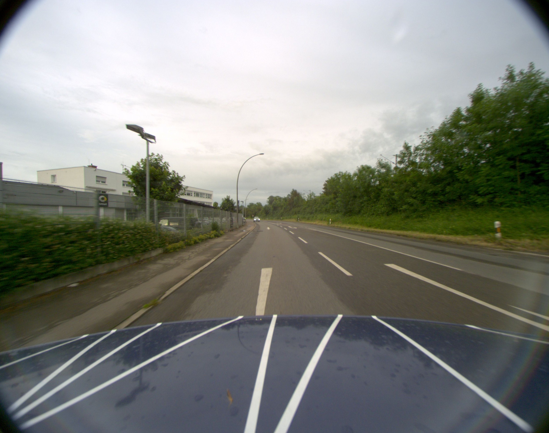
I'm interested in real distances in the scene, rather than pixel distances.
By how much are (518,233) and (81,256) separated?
15705 mm

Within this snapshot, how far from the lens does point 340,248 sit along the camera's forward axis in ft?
29.9

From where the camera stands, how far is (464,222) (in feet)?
38.0

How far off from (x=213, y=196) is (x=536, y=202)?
6963cm

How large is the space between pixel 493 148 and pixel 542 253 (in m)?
7.60

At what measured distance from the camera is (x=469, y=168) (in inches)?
463

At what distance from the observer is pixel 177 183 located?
1145 cm

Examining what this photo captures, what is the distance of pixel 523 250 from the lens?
23.7 feet

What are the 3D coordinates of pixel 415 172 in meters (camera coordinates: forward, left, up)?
(15.54, -11.24, 3.75)

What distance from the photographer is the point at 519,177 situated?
10.8 metres

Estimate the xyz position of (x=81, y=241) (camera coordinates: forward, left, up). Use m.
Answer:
(4.54, 4.58, -0.53)

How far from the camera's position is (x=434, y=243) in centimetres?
979

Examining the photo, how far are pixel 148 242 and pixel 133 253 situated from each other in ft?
2.44

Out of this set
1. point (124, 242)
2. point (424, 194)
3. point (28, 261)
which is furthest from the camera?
point (424, 194)

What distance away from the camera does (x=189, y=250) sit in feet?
31.2

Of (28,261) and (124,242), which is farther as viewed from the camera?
(124,242)

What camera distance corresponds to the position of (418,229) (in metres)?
13.5

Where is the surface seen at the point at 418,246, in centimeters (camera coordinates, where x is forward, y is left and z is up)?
(925, -687, -133)

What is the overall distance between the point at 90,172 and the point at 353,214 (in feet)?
145

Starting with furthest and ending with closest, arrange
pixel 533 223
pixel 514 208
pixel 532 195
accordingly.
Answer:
pixel 514 208 → pixel 532 195 → pixel 533 223

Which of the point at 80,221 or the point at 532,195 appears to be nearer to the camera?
the point at 80,221

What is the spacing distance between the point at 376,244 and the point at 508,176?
7.55 m

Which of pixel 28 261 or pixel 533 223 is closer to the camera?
pixel 28 261
